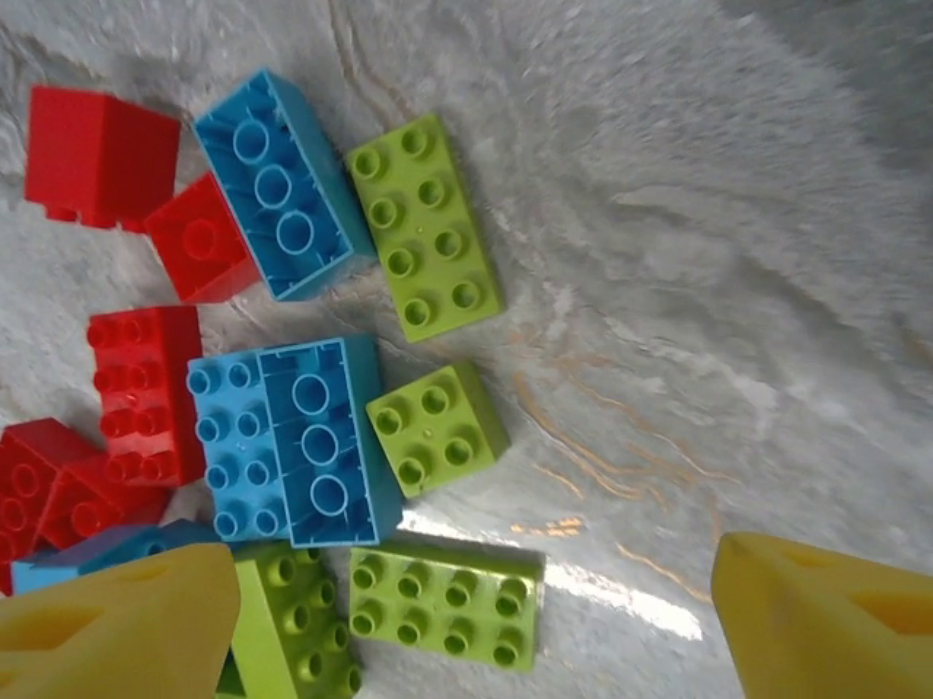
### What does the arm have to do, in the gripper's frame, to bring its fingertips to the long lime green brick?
Left 8 millimeters / down 77 millimeters / forward 58 millimeters

